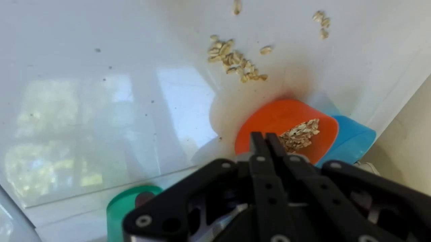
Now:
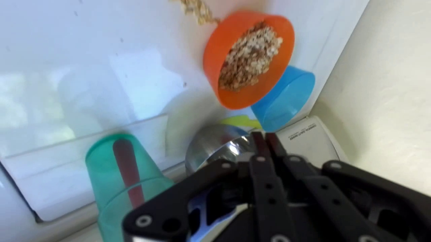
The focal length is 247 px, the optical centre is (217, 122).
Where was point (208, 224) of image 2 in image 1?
on the gripper
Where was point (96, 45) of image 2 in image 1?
[124, 107]
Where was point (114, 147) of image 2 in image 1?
[137, 199]
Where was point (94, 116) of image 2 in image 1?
[119, 170]
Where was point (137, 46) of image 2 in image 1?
[170, 107]
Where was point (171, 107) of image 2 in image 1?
[203, 160]
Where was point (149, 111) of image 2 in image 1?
[178, 164]
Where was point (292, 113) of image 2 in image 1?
hidden
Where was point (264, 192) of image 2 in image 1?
on the gripper
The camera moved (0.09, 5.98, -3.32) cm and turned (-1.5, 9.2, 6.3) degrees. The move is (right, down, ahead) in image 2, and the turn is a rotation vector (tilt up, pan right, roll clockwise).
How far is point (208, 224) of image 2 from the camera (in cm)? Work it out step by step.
Match in image 1: it moves with the camera, so can't triangulate
Depth by eye ≈ 11.0 cm
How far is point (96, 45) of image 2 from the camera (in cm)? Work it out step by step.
Match in image 1: (124, 107)
Lens distortion: small
With the camera's turn undone = (124, 107) rotated by (1.5, -9.2, -6.3) degrees = (74, 112)
Disparity in y = 112 - 45 = 67 px
Pixels from centre = 112 - 122 = -10 px
Depth = (focal length * move down - pixels from centre * move ahead) / disparity = (247 * 5.98 - (-10) * (-3.32)) / 67 = (1477.06 - 33.2) / 67 = 1443.86 / 67 = 21.6 cm
